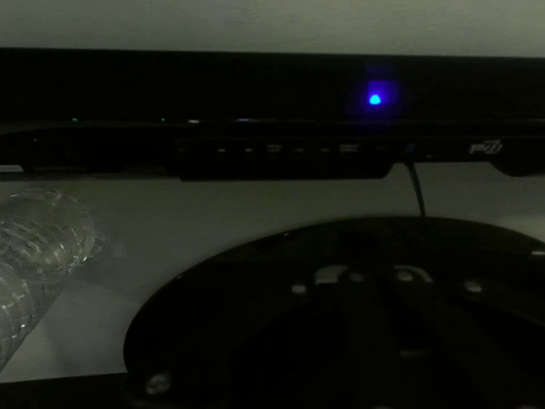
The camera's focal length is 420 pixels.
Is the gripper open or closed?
No gripper jaws can be clearly made out, so I can't tell.
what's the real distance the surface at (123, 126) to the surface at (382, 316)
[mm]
158 mm.
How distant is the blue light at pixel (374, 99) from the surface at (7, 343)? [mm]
217 mm.
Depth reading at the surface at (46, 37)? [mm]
268 mm.
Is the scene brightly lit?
No, the scene is quite dim.
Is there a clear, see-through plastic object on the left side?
Yes, there is.
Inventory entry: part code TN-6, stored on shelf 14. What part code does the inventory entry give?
The part code is TN-6.
